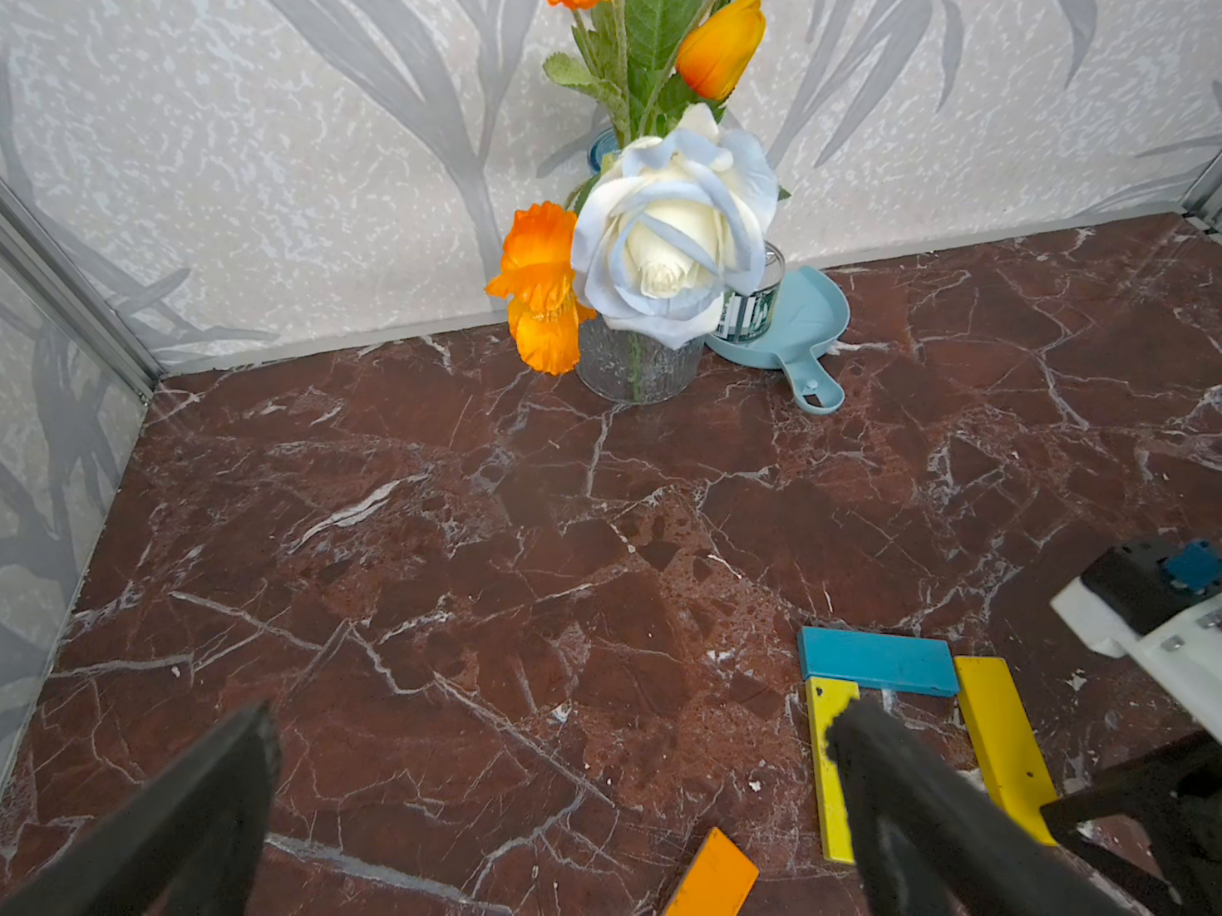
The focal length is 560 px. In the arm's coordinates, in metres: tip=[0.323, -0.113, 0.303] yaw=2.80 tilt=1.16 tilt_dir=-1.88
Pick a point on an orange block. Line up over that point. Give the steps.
Orange block: pixel (716, 883)
Spot straight below the gripper: (590, 854)
Error right in the picture ≈ 0.068 m
Error up in the picture ≈ -0.013 m
Picture right, in the arm's axes = (cos(yaw), sin(yaw)) = (cos(2.80), sin(2.80)) = (-0.942, 0.335)
Picture up, in the arm's axes = (-sin(yaw), cos(yaw)) = (-0.335, -0.942)
Move = error right × picture right + error up × picture up = 0.068 × (-0.942, 0.335) + (-0.013) × (-0.335, -0.942) = (-0.060, 0.035) m
Goal = tip + move = (0.323, -0.113) + (-0.060, 0.035) = (0.263, -0.078) m
Distance to move = √((-0.060)² + 0.035²) = 0.069 m
Lined up before moving (within 0.02 m)? 0.069 ≥ 0.02, so no
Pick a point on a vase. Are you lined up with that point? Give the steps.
Vase: pixel (628, 370)
Spot straight below the gripper: (590, 854)
Error right in the picture ≈ 0.046 m
Error up in the picture ≈ 0.320 m
Picture right, in the arm's axes = (cos(yaw), sin(yaw)) = (cos(2.80), sin(2.80)) = (-0.942, 0.335)
Picture up, in the arm's axes = (-sin(yaw), cos(yaw)) = (-0.335, -0.942)
Move = error right × picture right + error up × picture up = 0.046 × (-0.942, 0.335) + 0.320 × (-0.335, -0.942) = (-0.151, -0.286) m
Goal = tip + move = (0.323, -0.113) + (-0.151, -0.286) = (0.172, -0.399) m
Distance to move = √((-0.151)² + (-0.286)²) = 0.323 m
Lined up (within 0.02 m)? 0.323 ≥ 0.02, so no
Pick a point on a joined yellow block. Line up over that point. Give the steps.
Joined yellow block: pixel (1010, 758)
Spot straight below the gripper: (590, 854)
Error right in the picture ≈ 0.246 m
Error up in the picture ≈ 0.040 m
Picture right, in the arm's axes = (cos(yaw), sin(yaw)) = (cos(2.80), sin(2.80)) = (-0.942, 0.335)
Picture up, in the arm's axes = (-sin(yaw), cos(yaw)) = (-0.335, -0.942)
Move = error right × picture right + error up × picture up = 0.246 × (-0.942, 0.335) + 0.040 × (-0.335, -0.942) = (-0.245, 0.045) m
Goal = tip + move = (0.323, -0.113) + (-0.245, 0.045) = (0.078, -0.068) m
Distance to move = √((-0.245)² + 0.045²) = 0.249 m
Lined up before moving (within 0.02 m)? 0.249 ≥ 0.02, so no
